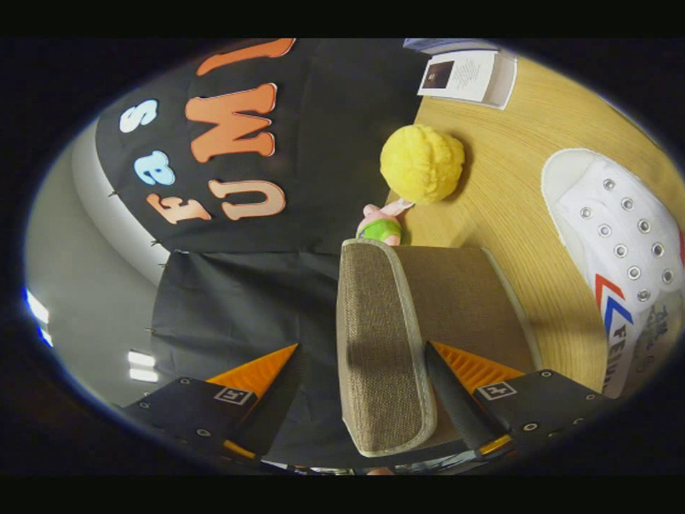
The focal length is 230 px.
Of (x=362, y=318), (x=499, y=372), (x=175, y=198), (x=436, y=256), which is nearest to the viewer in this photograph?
(x=499, y=372)

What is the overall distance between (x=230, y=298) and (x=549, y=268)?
48.33 inches

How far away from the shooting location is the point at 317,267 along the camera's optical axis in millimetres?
1261

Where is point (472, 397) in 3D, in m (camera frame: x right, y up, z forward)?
(0.051, -0.065, 0.067)

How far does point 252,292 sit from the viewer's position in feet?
3.695

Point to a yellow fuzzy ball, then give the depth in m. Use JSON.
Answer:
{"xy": [422, 163], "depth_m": 0.275}

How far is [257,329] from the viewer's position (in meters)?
1.042

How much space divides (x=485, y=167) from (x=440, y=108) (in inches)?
10.27

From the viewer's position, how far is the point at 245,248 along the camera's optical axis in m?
1.161

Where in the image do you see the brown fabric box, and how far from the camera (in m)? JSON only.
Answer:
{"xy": [464, 300], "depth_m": 0.175}

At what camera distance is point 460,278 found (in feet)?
0.632

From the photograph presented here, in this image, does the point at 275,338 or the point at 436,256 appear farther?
the point at 275,338

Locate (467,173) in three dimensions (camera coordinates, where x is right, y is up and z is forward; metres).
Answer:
(0.175, 0.140, 0.281)

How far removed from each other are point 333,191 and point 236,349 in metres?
0.932

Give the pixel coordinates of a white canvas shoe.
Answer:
(621, 249)

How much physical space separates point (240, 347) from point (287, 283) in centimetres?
44.9

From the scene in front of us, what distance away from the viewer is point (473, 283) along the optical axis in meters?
0.188

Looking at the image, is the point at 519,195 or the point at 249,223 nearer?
the point at 519,195

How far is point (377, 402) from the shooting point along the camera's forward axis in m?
0.111

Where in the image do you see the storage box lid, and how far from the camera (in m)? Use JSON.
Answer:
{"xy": [385, 343], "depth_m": 0.139}

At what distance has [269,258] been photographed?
1.239 metres
